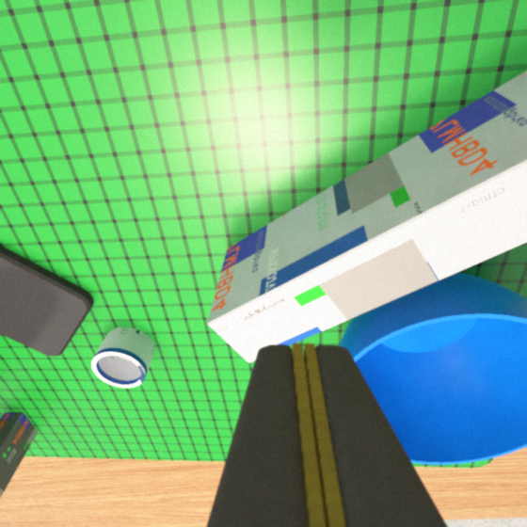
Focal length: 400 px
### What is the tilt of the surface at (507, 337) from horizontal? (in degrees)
59°

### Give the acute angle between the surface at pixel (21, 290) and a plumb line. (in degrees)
90°

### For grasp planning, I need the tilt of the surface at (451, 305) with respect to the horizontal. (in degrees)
86°

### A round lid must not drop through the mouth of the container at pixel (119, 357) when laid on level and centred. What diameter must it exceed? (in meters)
0.030 m

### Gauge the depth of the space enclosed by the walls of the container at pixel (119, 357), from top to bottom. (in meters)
0.020 m

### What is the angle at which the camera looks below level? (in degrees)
54°

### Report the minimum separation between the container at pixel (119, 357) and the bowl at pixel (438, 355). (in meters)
0.125 m

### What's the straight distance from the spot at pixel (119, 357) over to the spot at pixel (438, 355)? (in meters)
0.221 m

